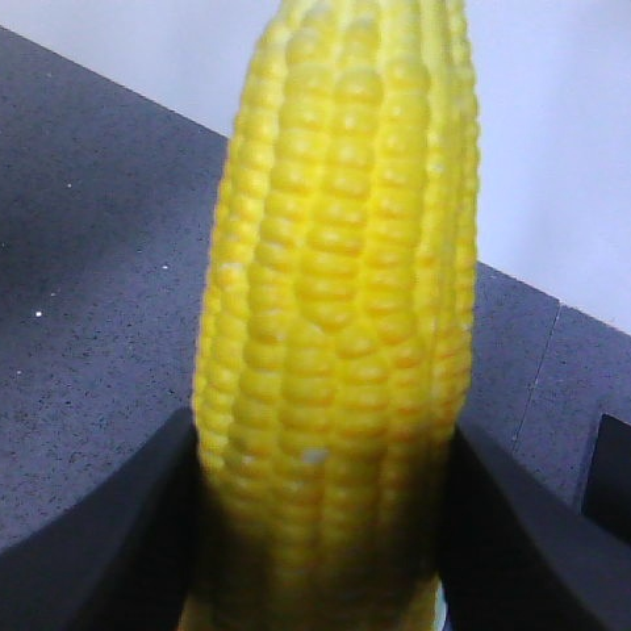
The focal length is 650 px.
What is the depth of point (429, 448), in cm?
10.2
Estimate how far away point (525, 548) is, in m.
0.08
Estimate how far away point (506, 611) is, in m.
0.08
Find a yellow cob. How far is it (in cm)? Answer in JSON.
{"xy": [331, 380], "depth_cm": 9.5}
